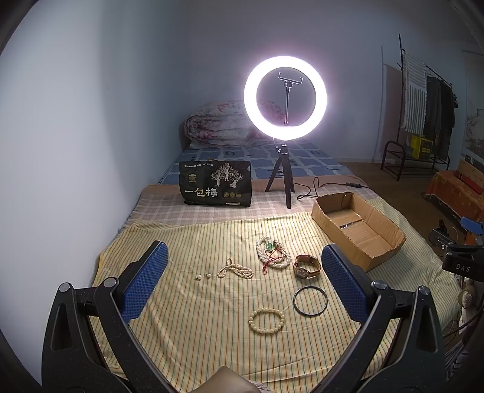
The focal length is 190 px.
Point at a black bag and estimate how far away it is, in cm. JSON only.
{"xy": [205, 182], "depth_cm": 58.7}
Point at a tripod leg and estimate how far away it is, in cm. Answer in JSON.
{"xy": [278, 163], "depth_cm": 61.1}
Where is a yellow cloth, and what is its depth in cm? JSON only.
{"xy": [192, 325], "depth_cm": 25.9}
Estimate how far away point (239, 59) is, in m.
1.38
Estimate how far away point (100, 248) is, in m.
0.37
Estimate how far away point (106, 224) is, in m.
0.41
